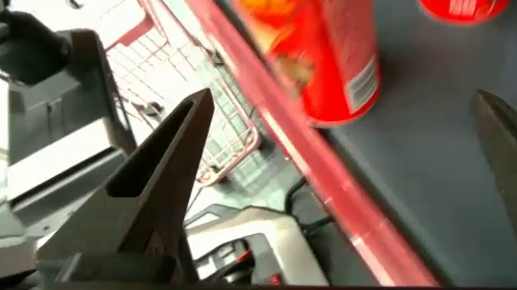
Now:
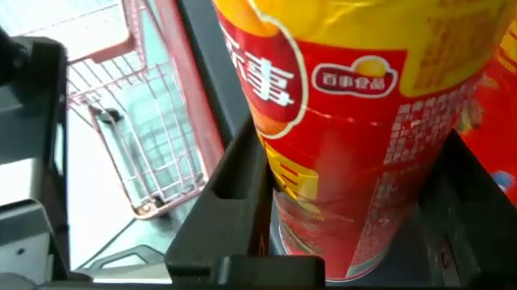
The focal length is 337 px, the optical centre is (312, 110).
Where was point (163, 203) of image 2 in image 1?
[219, 168]
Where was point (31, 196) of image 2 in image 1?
[111, 144]
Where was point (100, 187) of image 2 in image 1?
hidden
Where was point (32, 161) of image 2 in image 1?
[102, 119]
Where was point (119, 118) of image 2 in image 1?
[161, 108]
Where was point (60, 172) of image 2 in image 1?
[126, 127]
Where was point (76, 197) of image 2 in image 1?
hidden
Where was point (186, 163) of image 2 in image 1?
[229, 129]
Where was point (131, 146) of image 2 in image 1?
hidden
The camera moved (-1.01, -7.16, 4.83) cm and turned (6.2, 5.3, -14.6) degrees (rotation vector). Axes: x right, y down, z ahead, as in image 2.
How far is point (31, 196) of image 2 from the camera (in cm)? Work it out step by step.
Match in image 1: (111, 144)
Lens distortion: small
Corrected for the turn = (111, 144) rotated by (-6.2, -5.3, 14.6) degrees = (57, 124)
Shift in y = 124 - 196 = -72 px
Pixels from centre = 124 - 110 = 14 px
Depth = (focal length * move down - pixels from centre * move ahead) / shift = (337 * (-7.16) - 14 * 4.83) / (-72) = (-2412.92 - 67.62) / (-72) = -2480.54 / (-72) = 34.5 cm
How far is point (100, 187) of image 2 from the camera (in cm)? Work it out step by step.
Match in image 1: hidden, so can't triangulate
Depth: about 120.1 cm
